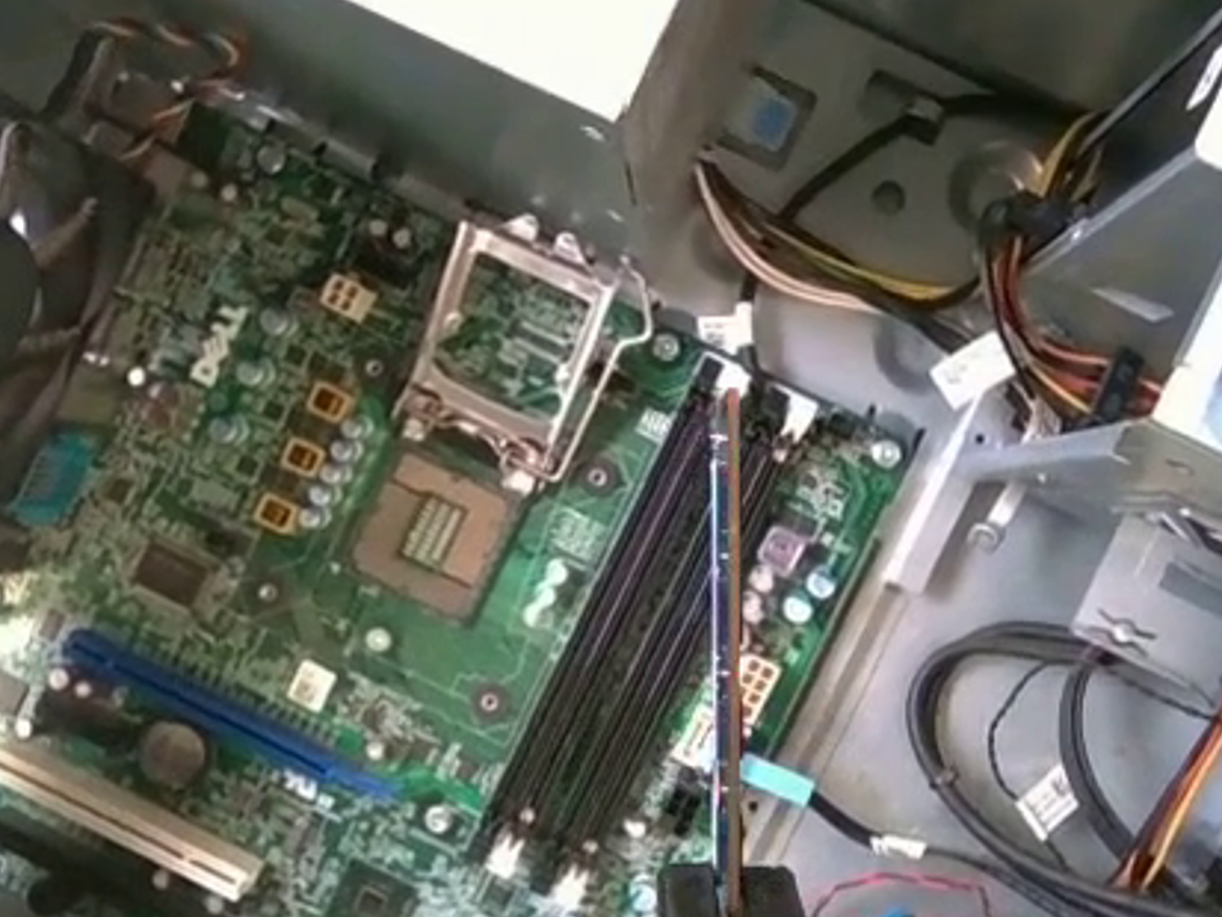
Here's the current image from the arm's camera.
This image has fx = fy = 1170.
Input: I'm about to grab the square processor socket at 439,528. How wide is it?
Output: 41 mm
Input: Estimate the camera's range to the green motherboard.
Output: 352 mm
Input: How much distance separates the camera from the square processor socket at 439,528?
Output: 350 mm
